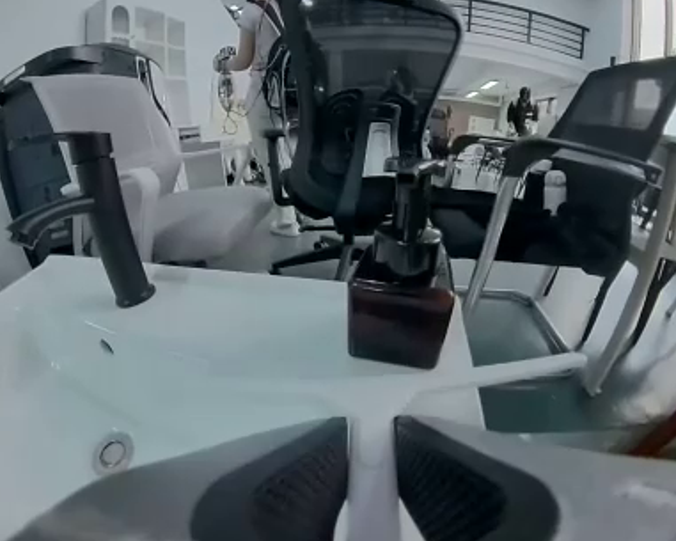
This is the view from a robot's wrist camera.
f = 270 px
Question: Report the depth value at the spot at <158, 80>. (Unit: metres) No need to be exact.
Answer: About 0.97 m from the camera.

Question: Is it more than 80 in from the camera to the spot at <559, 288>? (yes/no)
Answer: no

